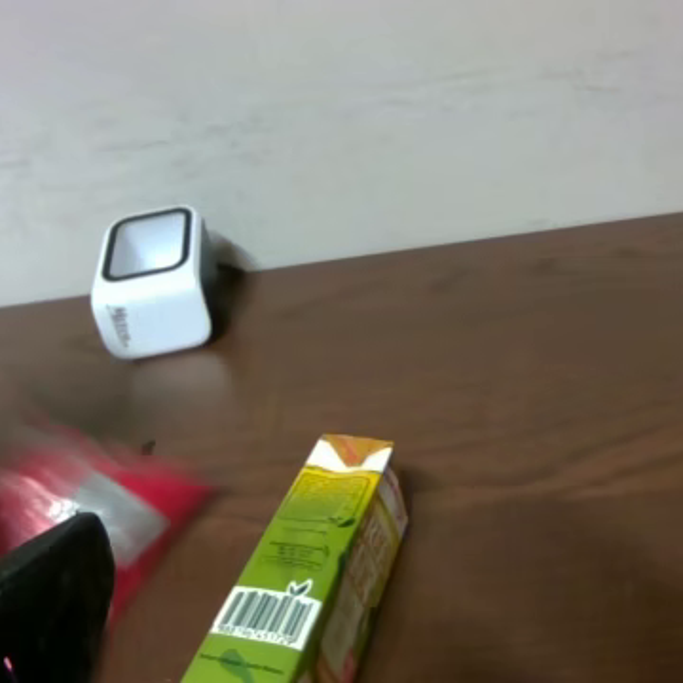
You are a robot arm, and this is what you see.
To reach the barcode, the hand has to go left.
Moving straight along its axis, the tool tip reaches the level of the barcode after 8.5 cm.
